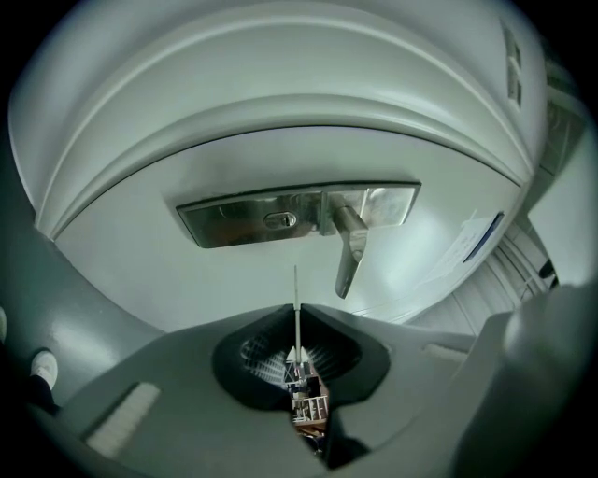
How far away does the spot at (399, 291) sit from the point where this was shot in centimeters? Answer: 41.5 cm
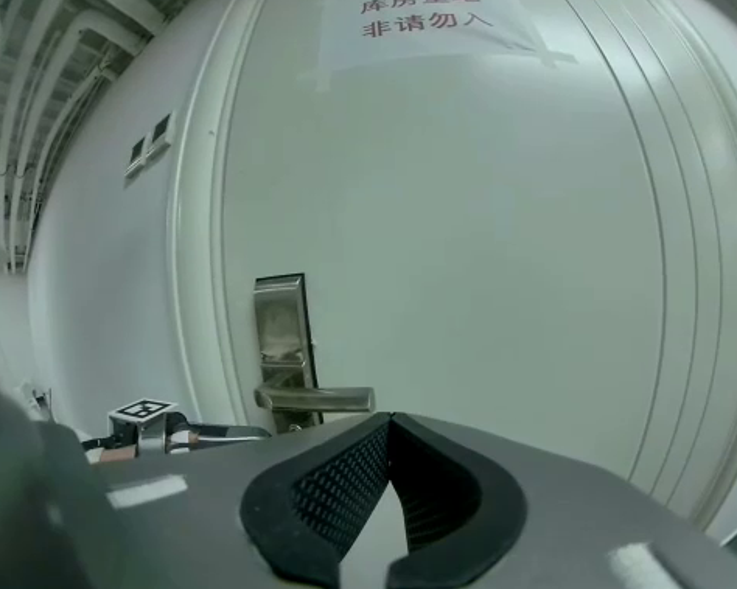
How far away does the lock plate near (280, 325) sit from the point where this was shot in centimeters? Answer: 26.7 cm
